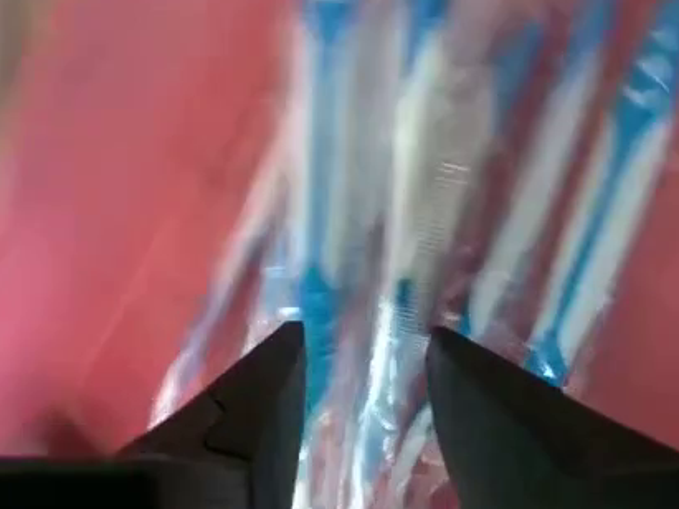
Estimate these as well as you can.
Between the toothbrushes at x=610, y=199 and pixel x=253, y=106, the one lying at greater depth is pixel x=253, y=106.
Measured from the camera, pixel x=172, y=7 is fourteen centimetres away.
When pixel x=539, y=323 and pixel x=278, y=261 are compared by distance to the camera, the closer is pixel x=539, y=323.
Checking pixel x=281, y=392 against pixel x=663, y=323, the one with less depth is pixel x=281, y=392.
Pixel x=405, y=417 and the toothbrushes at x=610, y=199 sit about seven centimetres from each other.
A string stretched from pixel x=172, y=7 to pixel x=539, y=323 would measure thirteen centimetres.
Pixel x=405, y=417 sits fourteen centimetres from the camera.
